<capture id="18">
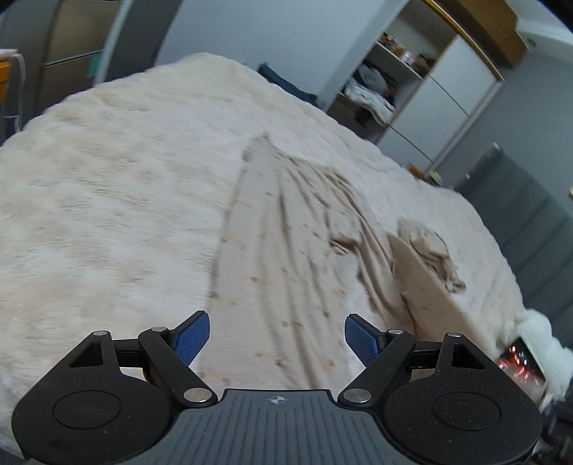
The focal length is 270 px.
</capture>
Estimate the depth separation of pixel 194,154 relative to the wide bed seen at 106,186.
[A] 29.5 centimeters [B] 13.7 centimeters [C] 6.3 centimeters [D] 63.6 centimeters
[B]
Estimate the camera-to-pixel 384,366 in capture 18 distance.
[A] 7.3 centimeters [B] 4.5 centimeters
[A]
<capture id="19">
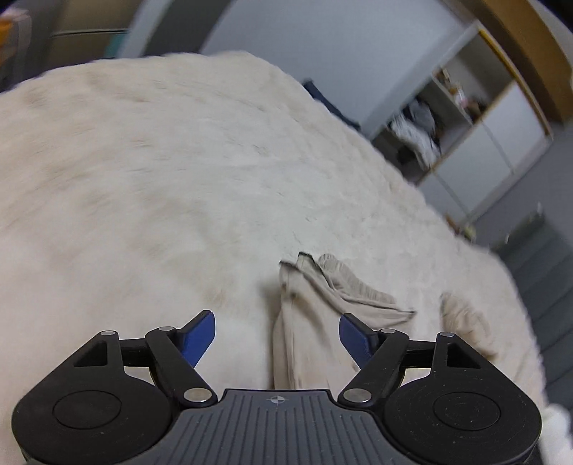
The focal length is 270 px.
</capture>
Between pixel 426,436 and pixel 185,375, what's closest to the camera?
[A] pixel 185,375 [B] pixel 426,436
[B]
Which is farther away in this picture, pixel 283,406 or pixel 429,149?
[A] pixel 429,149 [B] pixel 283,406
[A]
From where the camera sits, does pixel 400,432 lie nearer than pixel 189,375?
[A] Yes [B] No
[A]
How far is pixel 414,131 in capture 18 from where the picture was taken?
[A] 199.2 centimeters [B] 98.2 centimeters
[A]
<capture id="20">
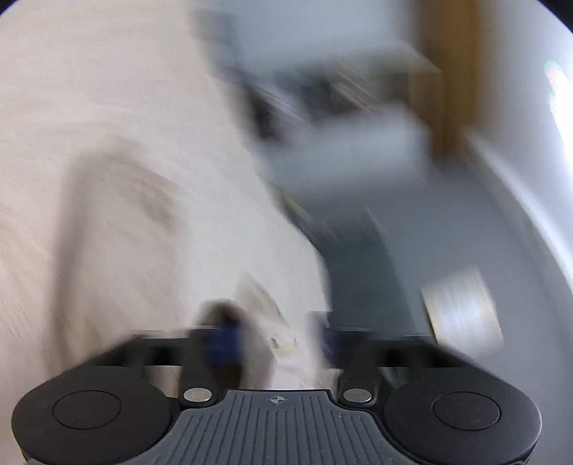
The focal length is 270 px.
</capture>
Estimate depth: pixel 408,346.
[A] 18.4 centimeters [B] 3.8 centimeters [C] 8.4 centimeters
[C]
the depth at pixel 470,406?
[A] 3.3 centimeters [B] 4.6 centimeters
[B]
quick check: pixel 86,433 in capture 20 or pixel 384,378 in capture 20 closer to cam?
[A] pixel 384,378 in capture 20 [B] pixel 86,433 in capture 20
[B]
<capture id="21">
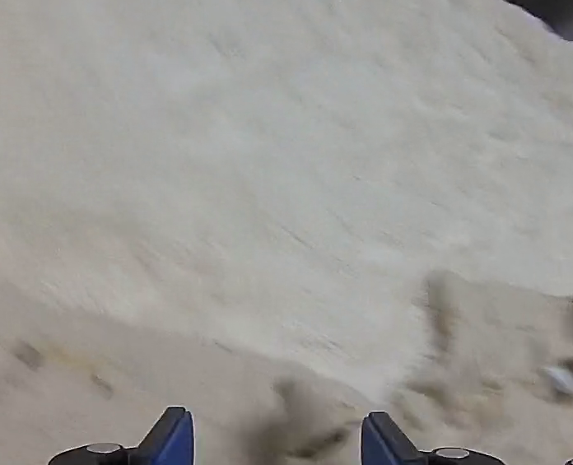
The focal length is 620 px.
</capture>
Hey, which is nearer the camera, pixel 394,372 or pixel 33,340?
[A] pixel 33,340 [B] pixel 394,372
[A]
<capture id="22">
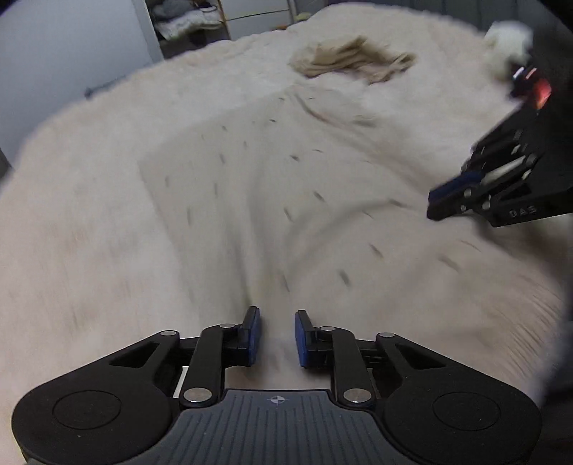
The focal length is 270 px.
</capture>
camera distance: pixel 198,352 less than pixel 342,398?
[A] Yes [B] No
[B]
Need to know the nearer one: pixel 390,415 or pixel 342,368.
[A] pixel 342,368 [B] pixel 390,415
[B]
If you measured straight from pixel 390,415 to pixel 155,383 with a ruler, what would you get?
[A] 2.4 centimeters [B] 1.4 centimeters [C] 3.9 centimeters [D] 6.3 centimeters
[D]
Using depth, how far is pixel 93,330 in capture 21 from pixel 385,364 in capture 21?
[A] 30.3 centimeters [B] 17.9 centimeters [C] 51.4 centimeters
[B]
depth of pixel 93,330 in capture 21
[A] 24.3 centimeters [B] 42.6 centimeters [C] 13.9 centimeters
[A]
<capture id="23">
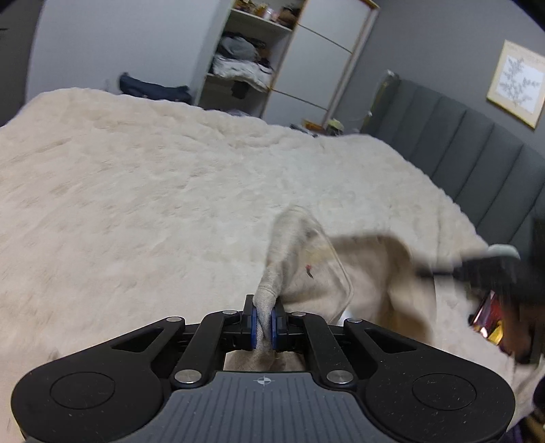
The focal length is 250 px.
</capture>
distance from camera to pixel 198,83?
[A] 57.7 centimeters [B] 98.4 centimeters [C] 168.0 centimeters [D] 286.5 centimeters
[C]
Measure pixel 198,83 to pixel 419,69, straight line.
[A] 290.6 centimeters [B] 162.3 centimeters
[B]
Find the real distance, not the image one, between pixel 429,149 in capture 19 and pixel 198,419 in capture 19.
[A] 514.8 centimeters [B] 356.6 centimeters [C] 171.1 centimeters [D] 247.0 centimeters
[D]
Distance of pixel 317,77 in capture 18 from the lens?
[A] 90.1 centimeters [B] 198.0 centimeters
[B]
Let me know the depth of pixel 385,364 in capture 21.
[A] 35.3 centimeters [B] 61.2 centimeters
[A]
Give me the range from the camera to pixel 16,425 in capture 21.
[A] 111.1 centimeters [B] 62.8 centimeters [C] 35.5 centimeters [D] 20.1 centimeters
[D]
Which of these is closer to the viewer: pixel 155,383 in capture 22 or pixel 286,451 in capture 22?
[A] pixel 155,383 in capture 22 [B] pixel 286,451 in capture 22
[B]
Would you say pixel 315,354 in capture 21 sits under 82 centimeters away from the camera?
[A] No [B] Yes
[B]
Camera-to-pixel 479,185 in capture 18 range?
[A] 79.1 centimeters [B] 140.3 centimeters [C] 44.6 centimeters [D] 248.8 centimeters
[B]
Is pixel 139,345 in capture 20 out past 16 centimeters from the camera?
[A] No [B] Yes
[A]
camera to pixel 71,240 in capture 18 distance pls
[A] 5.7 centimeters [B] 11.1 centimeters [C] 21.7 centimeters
[C]
